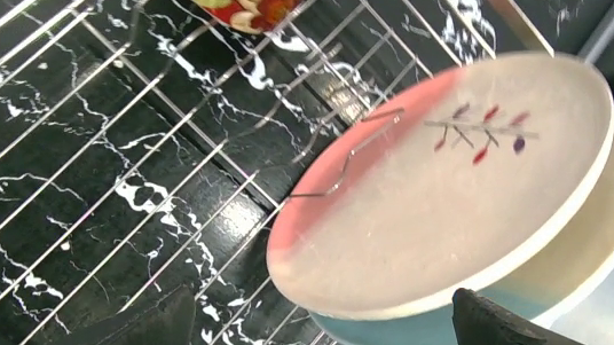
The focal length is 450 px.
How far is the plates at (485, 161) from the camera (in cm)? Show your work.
Physical size ≈ 19.1 cm
Edge pixels: (284, 296), (605, 82)
Size in pixels = √((605 - 284)² + (296 - 82)²) = 386 px
Distance from the camera = focal length × physical size / size in pixels = 450 × 19.1 / 386 = 22.3 cm
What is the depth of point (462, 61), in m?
0.41
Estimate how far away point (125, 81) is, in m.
0.32
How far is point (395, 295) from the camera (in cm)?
19.8
